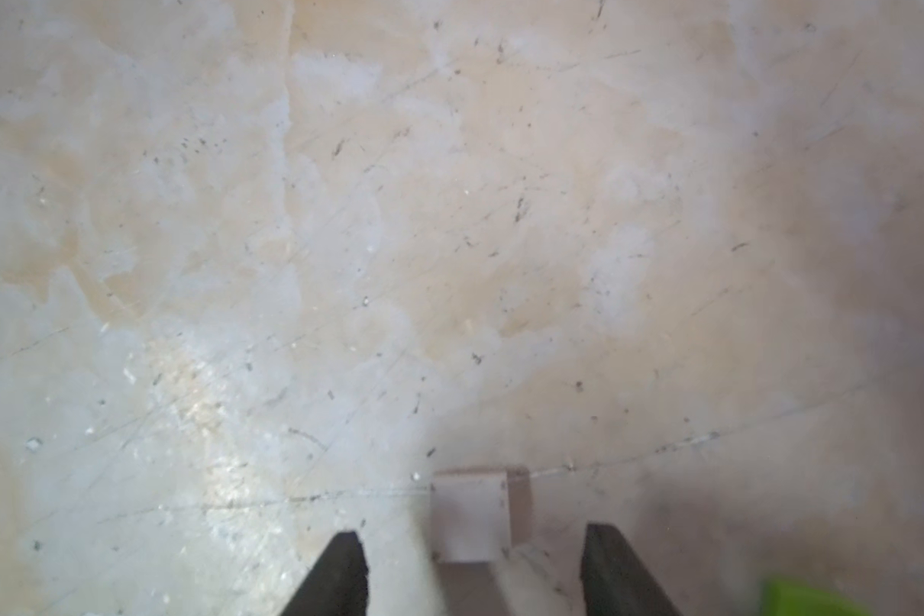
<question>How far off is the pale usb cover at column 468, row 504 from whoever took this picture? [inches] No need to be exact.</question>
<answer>5 in</answer>
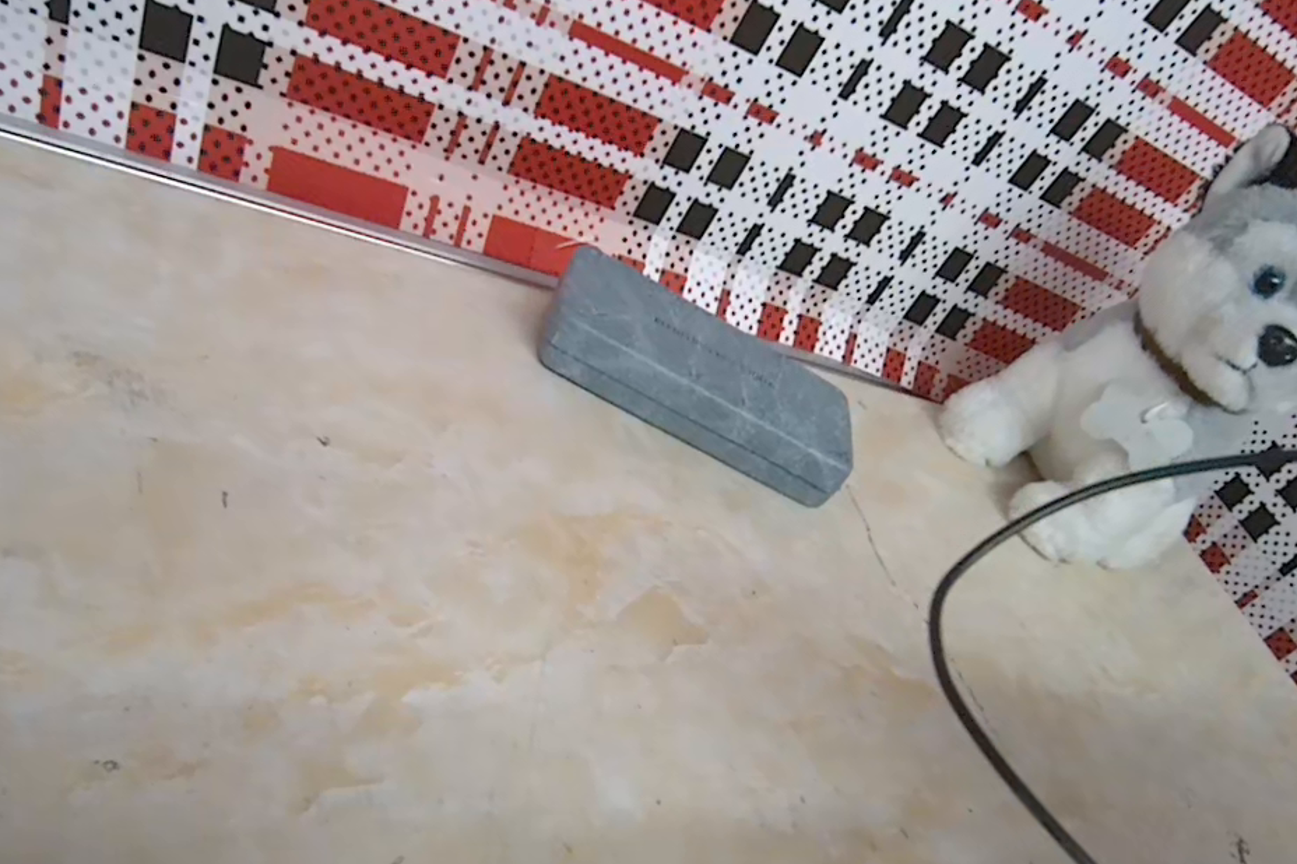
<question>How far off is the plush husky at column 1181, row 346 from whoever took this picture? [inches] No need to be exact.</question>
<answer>20 in</answer>
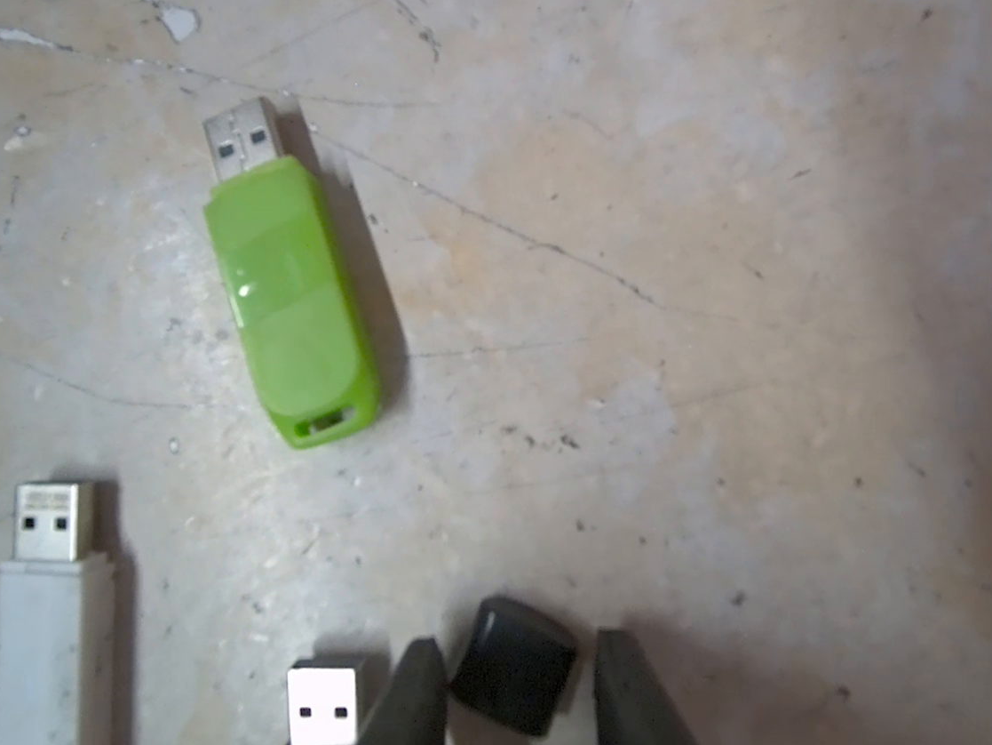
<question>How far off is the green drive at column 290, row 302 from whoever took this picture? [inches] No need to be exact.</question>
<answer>4 in</answer>
